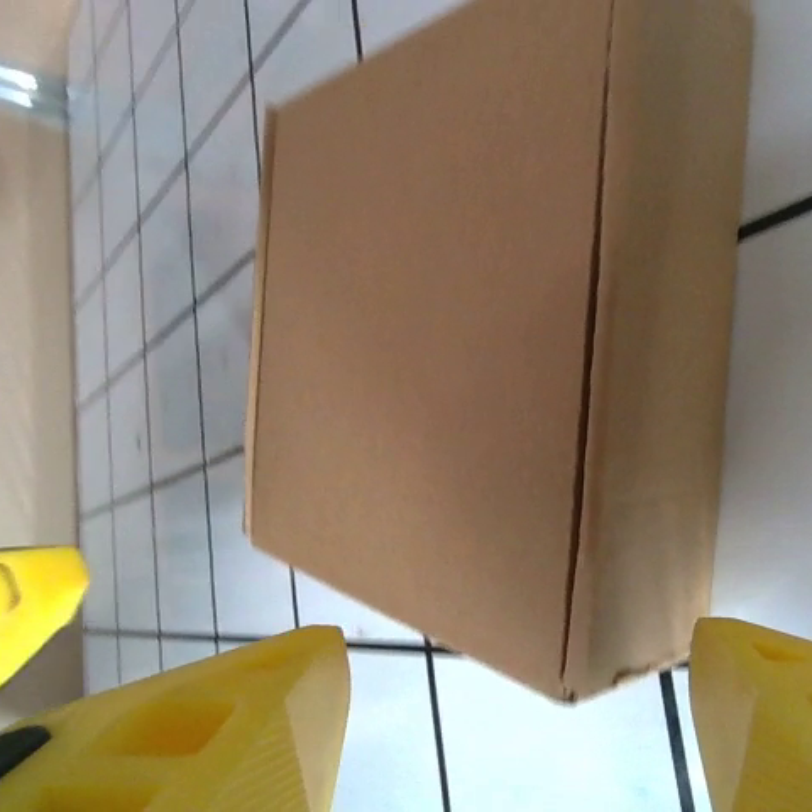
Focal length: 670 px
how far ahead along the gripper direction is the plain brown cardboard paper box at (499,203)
0.086 meters
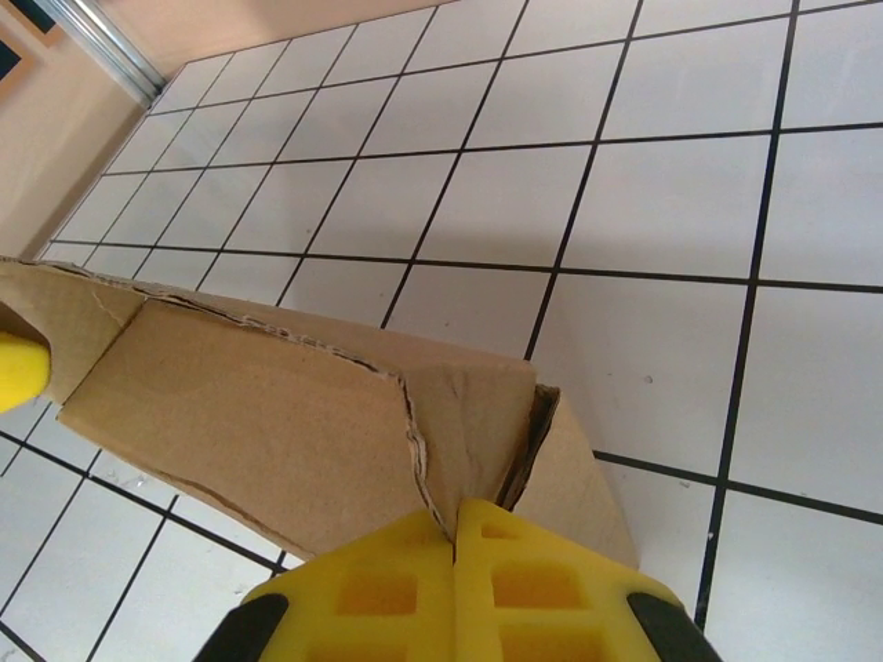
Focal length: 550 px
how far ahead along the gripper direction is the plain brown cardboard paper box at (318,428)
0.043 meters
